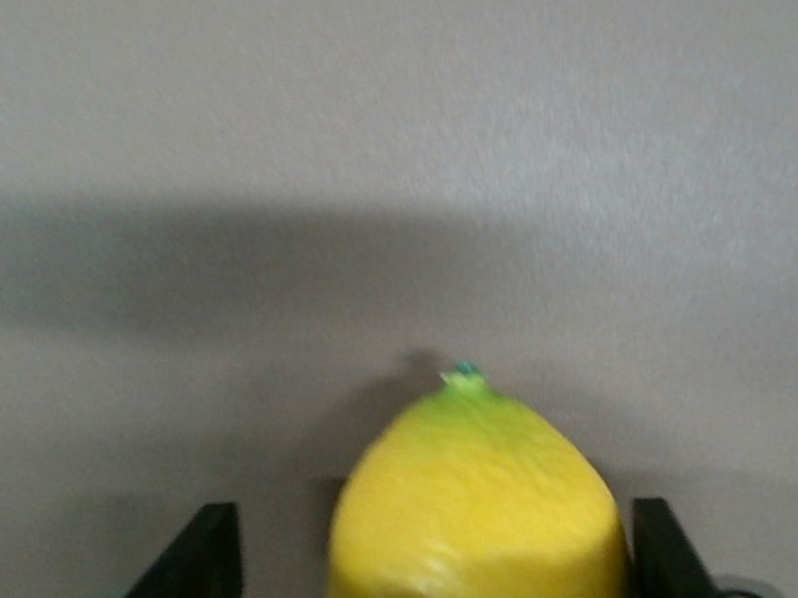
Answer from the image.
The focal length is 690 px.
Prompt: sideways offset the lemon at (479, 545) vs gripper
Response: right: 1.0 cm

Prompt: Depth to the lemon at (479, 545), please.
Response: 11.8 cm

